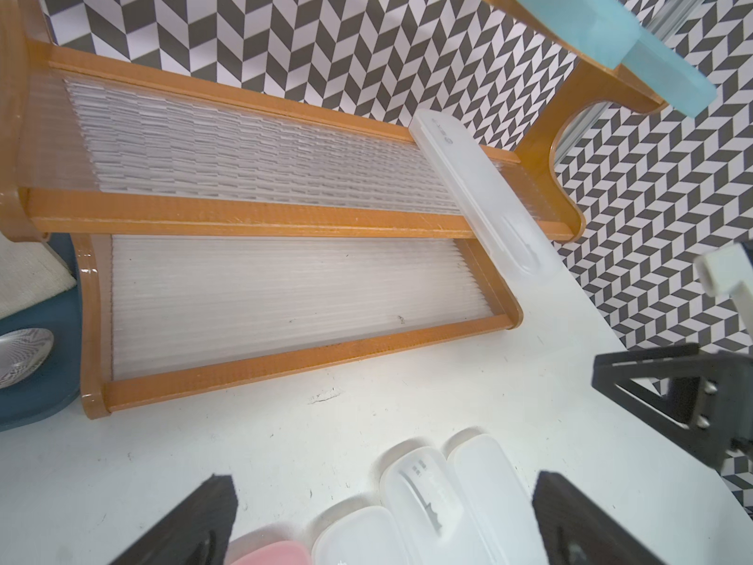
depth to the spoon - 0.227m
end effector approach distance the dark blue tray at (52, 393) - 0.119m
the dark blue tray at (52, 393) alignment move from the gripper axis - left 0.236m; down 0.076m
